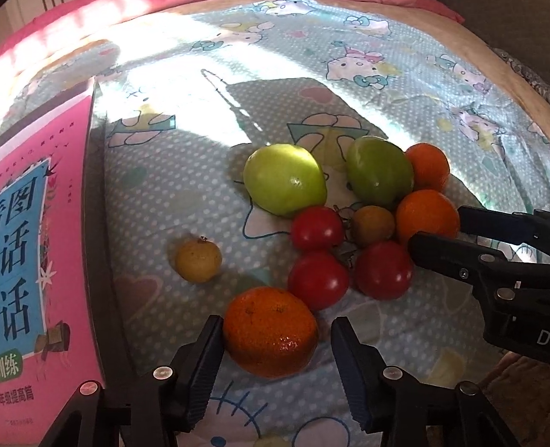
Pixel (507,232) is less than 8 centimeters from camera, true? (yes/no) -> No.
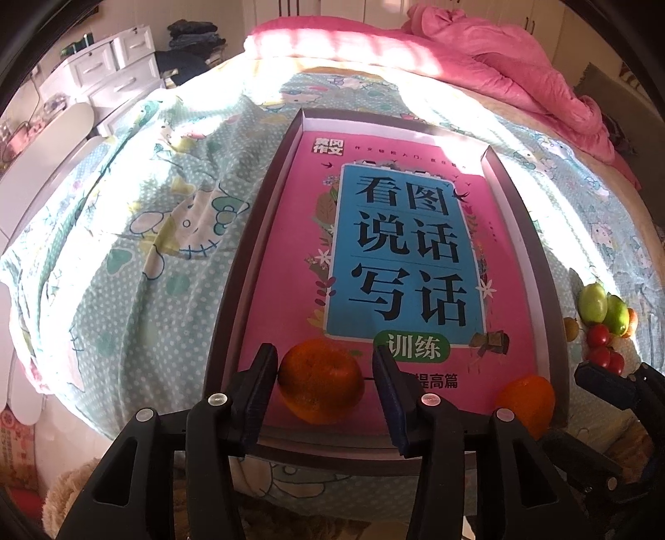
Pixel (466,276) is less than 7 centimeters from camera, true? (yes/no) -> No.
